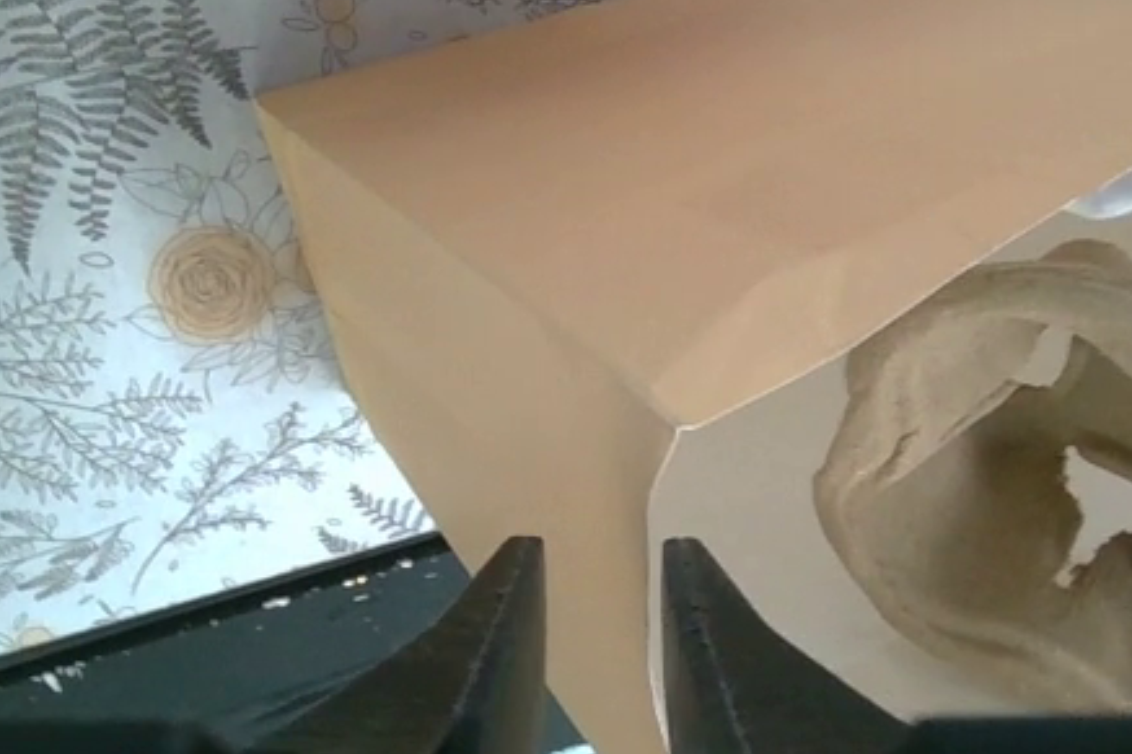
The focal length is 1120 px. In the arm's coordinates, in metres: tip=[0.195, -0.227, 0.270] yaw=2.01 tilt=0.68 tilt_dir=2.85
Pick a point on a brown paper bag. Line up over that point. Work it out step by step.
Brown paper bag: at (638, 195)
Where the gripper would land: (234, 191)
Gap right in the picture: about 0.037 m
Gap up in the picture: about 0.032 m
Picture right, in the arm's axes = (cos(yaw), sin(yaw)) = (cos(2.01), sin(2.01)) = (-0.425, 0.905)
Picture up, in the arm's axes = (-sin(yaw), cos(yaw)) = (-0.905, -0.425)
Move = gap right * picture right + gap up * picture up = 0.037 * (-0.425, 0.905) + 0.032 * (-0.905, -0.425) = (-0.045, 0.020) m
New position = tip + move = (0.195, -0.227) + (-0.045, 0.020) = (0.150, -0.207) m
Length of the move = sqrt((-0.045)^2 + 0.020^2) = 0.049 m
Already lined up (within 0.02 m)? 0.049 >= 0.02, so no
